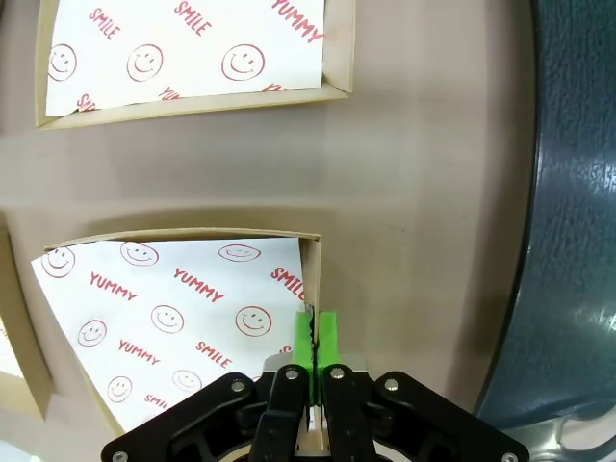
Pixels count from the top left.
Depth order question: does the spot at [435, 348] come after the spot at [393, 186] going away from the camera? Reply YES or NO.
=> YES
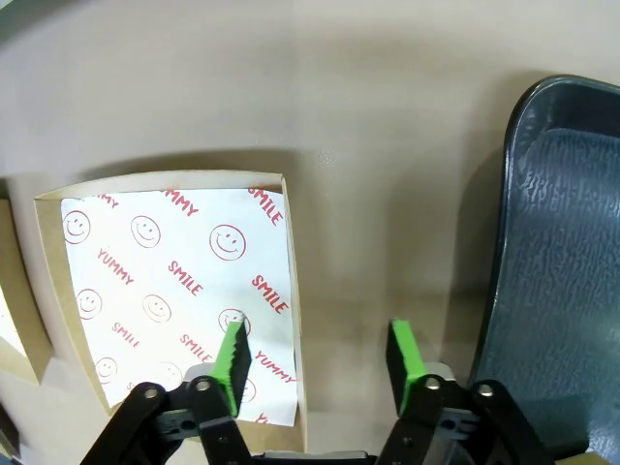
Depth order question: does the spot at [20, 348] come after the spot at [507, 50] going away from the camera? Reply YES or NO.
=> YES
